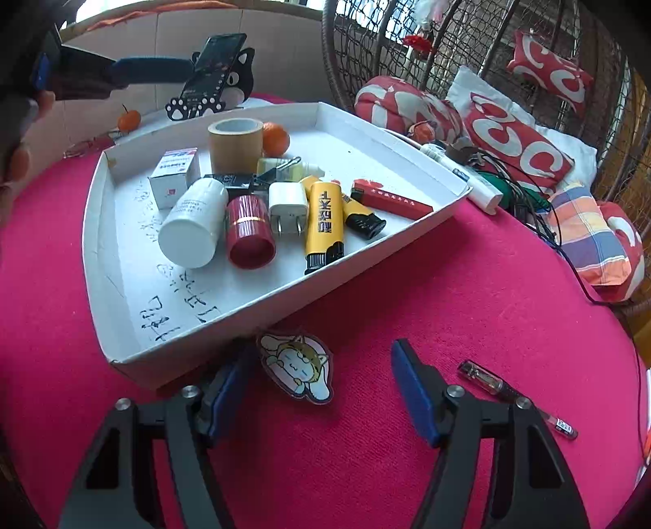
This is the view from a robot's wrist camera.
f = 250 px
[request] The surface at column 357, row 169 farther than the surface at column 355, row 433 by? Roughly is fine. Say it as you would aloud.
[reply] Sixteen centimetres.
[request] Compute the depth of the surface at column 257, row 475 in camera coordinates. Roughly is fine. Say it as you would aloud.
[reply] Eight centimetres.
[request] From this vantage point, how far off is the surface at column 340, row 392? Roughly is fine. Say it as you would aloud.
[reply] Twelve centimetres.
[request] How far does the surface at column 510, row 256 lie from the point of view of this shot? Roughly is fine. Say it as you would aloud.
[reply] Twenty-two centimetres.
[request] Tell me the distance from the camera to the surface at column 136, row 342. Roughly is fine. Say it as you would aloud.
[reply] Eleven centimetres.
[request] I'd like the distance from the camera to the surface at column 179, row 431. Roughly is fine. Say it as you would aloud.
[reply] Five centimetres.
